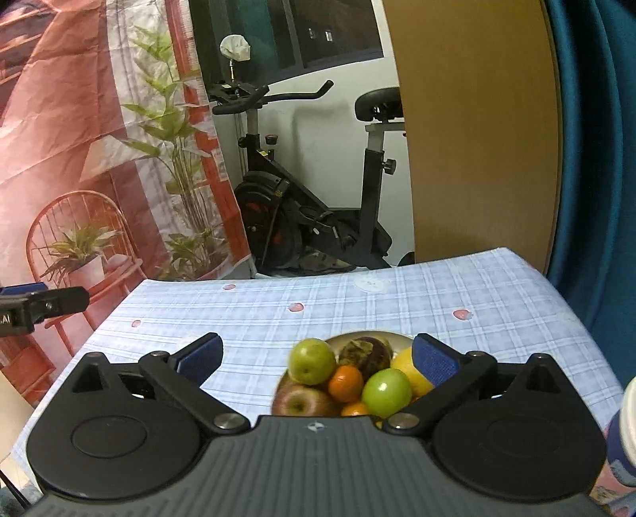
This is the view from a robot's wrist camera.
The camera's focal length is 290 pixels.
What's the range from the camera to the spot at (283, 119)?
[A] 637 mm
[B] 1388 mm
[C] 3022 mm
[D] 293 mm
B
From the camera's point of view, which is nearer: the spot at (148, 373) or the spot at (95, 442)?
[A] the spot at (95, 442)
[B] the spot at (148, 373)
A
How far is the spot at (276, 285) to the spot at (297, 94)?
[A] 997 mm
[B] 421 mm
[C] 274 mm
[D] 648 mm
A
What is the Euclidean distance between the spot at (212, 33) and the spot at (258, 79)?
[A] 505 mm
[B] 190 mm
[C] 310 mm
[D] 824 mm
A
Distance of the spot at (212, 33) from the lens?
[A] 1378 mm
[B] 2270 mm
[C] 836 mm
A
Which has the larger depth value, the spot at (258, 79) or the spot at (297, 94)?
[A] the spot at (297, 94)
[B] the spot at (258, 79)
B
